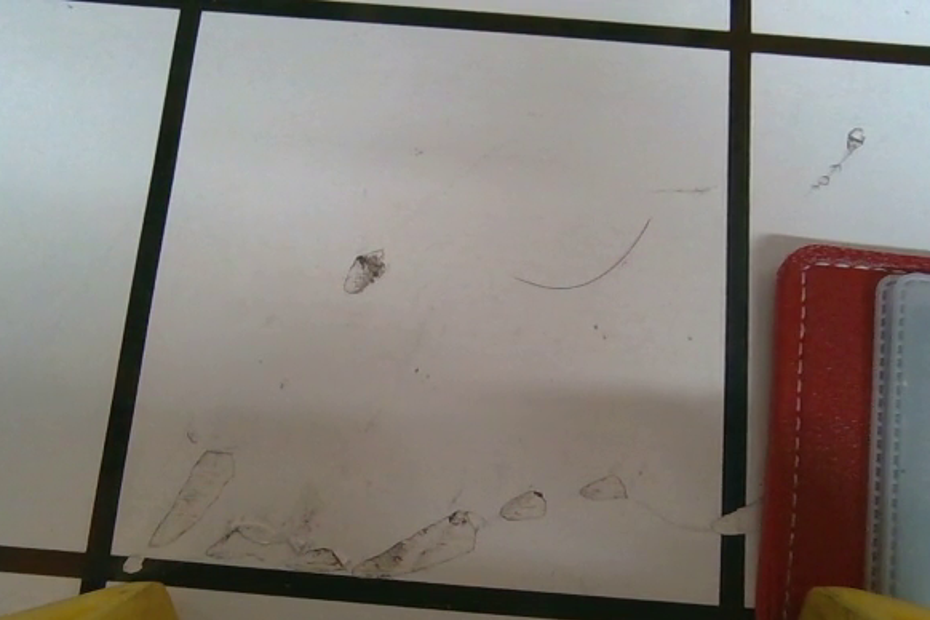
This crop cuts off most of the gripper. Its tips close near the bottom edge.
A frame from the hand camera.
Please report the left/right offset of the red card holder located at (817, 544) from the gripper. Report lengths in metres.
0.051 m right

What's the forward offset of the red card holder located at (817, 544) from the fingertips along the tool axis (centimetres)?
0.8 cm

